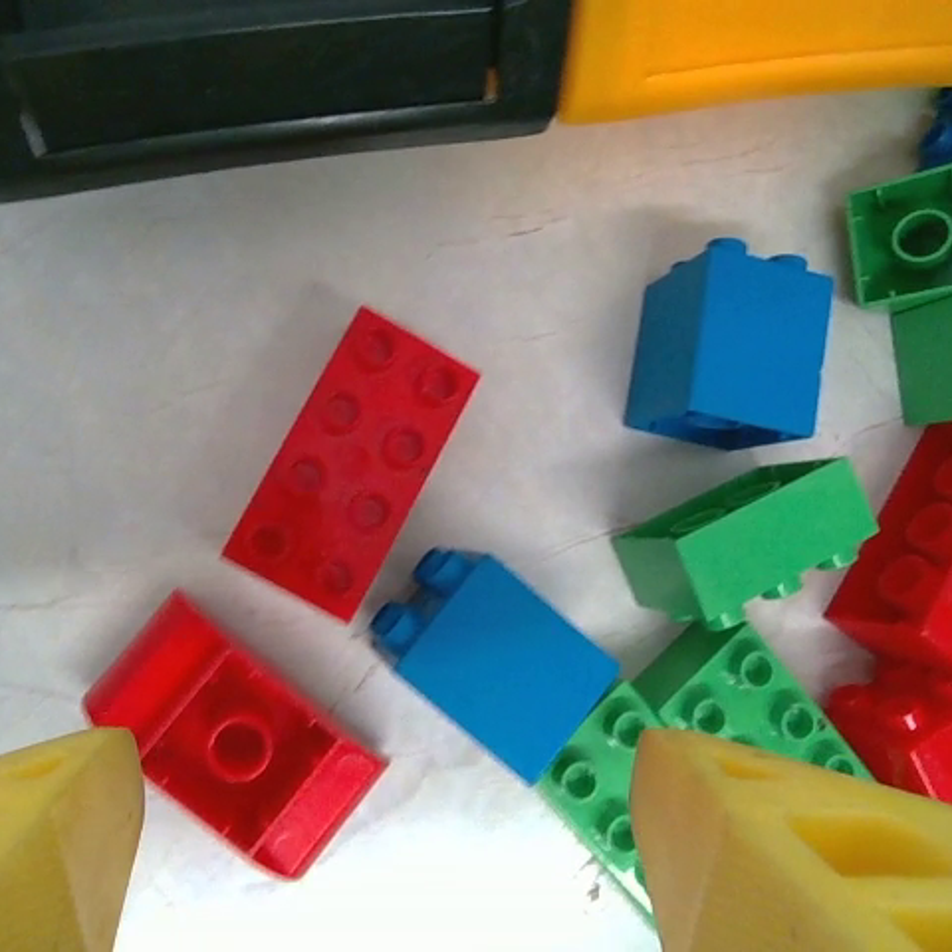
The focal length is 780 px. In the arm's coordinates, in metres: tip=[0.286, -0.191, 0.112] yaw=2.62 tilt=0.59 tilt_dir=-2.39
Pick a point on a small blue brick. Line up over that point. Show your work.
Small blue brick: pixel (475, 639)
Going straight down, the gripper lands at: (308, 671)
Error right in the image ≈ 0.030 m
Error up in the image ≈ 0.009 m
Image right, in the arm's axes = (cos(yaw), sin(yaw)) = (cos(2.62), sin(2.62)) = (-0.867, 0.498)
Image up, in the arm's axes = (-sin(yaw), cos(yaw)) = (-0.498, -0.867)
Move = error right · image right + error up · image up = 0.030 · (-0.867, 0.498) + 0.009 · (-0.498, -0.867) = (-0.030, 0.007) m
Target = tip + move = (0.286, -0.191) + (-0.030, 0.007) = (0.256, -0.184) m
Distance to move = √((-0.030)² + 0.007²) = 0.031 m
Already lined up (within 0.02 m)? 0.031 ≥ 0.02, so no
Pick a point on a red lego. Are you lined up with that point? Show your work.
Red lego: pixel (324, 516)
Going straight down, the gripper lands at: (308, 671)
Error right in the image ≈ 0.002 m
Error up in the image ≈ 0.035 m
Image right, in the arm's axes = (cos(yaw), sin(yaw)) = (cos(2.62), sin(2.62)) = (-0.867, 0.498)
Image up, in the arm's axes = (-sin(yaw), cos(yaw)) = (-0.498, -0.867)
Move = error right · image right + error up · image up = 0.002 · (-0.867, 0.498) + 0.035 · (-0.498, -0.867) = (-0.019, -0.029) m
Target = tip + move = (0.286, -0.191) + (-0.019, -0.029) = (0.267, -0.220) m
Distance to move = √((-0.019)² + (-0.029)²) = 0.035 m
Lined up (within 0.02 m)? 0.035 ≥ 0.02, so no
